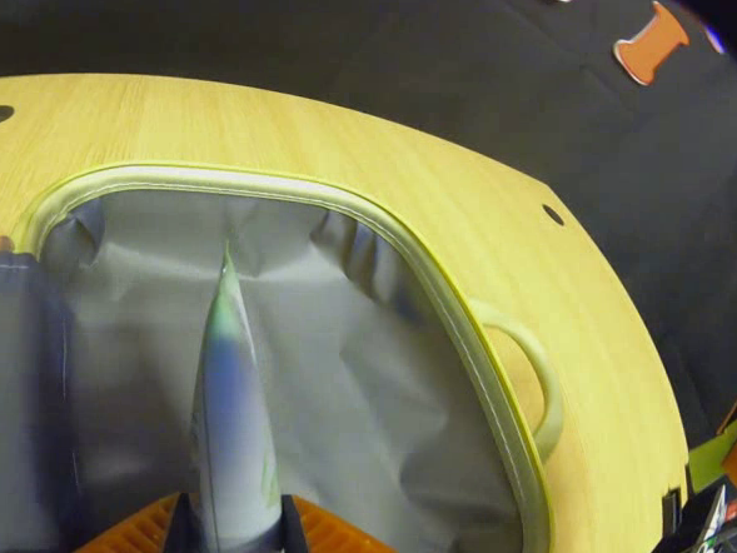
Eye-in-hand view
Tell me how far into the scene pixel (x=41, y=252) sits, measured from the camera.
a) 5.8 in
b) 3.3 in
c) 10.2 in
a)
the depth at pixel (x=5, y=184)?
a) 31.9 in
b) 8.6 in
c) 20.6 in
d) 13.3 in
b)
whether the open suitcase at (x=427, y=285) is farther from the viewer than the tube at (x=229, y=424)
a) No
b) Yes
b)
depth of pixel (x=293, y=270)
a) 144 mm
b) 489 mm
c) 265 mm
c)
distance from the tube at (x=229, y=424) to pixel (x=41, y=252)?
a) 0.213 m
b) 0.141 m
b)
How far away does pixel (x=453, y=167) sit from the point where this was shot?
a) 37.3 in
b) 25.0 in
b)
